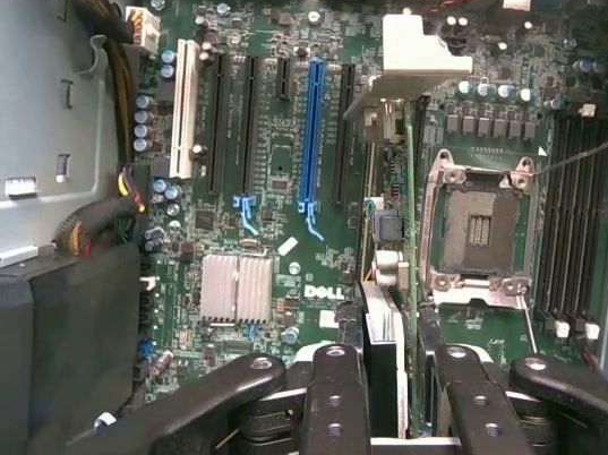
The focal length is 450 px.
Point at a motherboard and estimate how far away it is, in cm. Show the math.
Position in the image: (277, 200)
Edge pixels: (153, 194), (551, 191)
Apparent size = √((551 - 153)² + (194 - 191)²) = 398 px
Physical size ≈ 26.2 cm
Distance = focal length × physical size / apparent size = 450 × 26.2 / 398 = 29.6 cm
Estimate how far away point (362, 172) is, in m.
0.292
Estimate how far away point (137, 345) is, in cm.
29.1
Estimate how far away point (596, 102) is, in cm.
29.6
